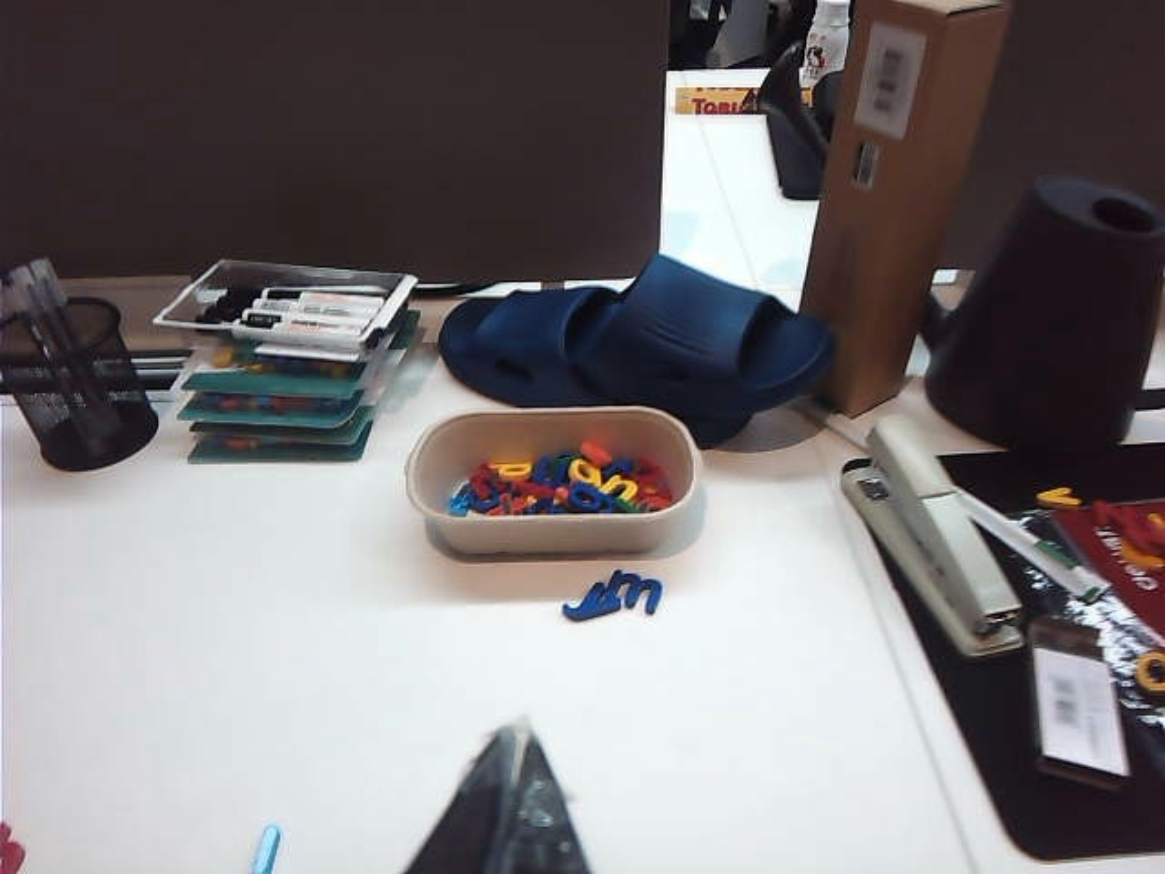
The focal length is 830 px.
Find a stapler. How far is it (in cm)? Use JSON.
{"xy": [903, 496], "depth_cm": 52.7}
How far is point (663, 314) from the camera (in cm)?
59.3
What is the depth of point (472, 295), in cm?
81.4
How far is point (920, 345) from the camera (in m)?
0.735
